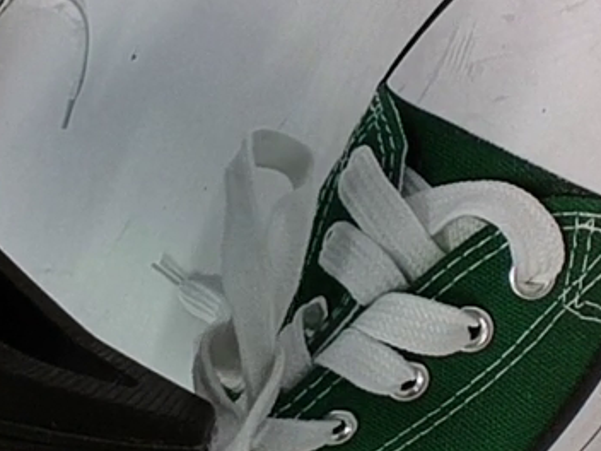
Quick check: how far is the point at x=595, y=363 from the point at x=139, y=127? Report lengths in inches. Number only.
8.4
The point at x=595, y=363 vs the point at x=50, y=193, which is nearer the lens?
point at x=595, y=363
How far off is the point at x=396, y=200 from the point at x=229, y=443? Report lengths in inches. Number only.
2.3
What's nearer the camera in this picture, the point at x=139, y=127 or the point at x=501, y=158?
point at x=501, y=158
Range to the point at x=229, y=443? Report lengths in inches. Number only.
4.2
